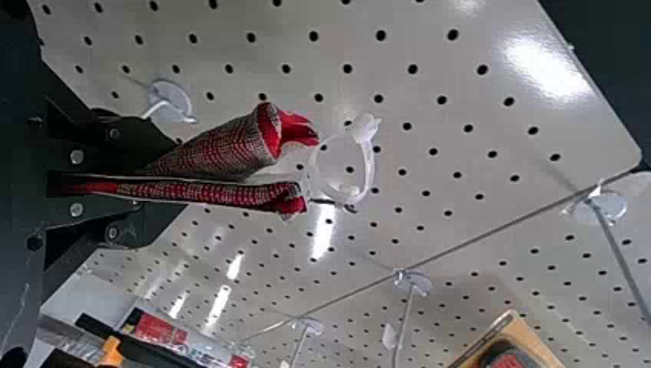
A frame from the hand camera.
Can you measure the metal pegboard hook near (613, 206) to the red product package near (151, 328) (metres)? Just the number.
0.402

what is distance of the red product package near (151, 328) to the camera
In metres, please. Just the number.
0.311

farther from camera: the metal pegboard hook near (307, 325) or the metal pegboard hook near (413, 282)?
metal pegboard hook near (307, 325)

